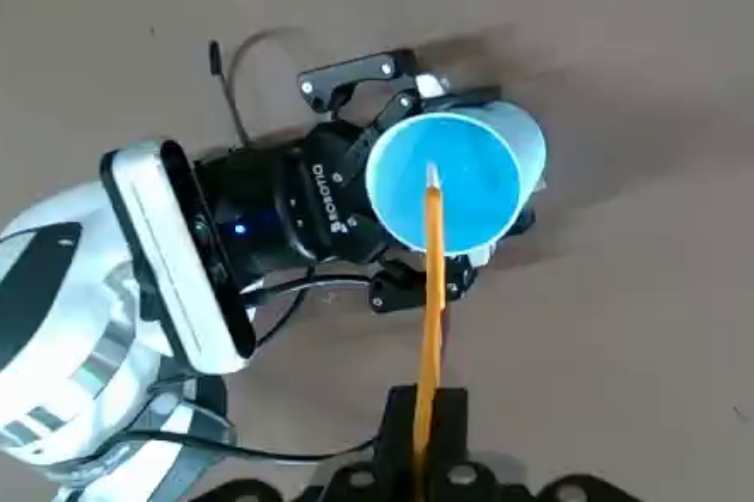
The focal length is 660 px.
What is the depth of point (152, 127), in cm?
48.1
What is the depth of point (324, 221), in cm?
35.9
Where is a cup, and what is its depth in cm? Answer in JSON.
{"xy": [488, 151], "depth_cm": 30.6}
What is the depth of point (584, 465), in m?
0.428
